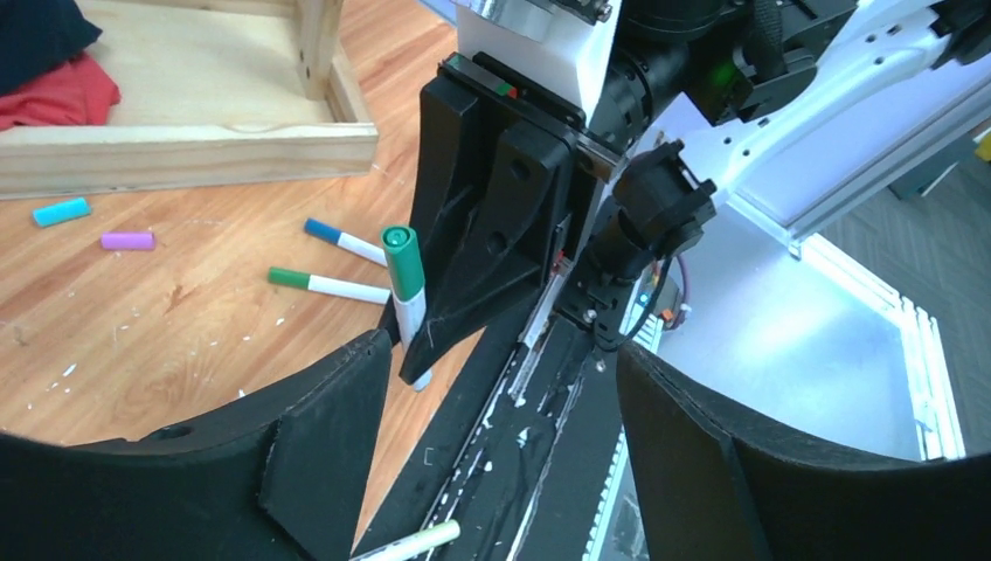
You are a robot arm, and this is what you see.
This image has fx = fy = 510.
Input: gripper axis vs the green cap at pixel (x=401, y=244): inside 0.02 m? Return JSON.
Output: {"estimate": false}
Input: how far from the purple cap at pixel (x=115, y=240) are the gripper tips right now
Report lengths in m. No need to be exact. Return JSON.
Output: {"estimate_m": 0.34}
Input: From fingertips to the blue-ended pen at pixel (x=321, y=230), what's the distance in m? No need to be exact. Return JSON.
Output: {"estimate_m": 0.32}
Input: Still short of the green cap at pixel (x=401, y=244) after the jaws advance 0.08 m straight ahead? Return JSON.
Output: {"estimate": false}
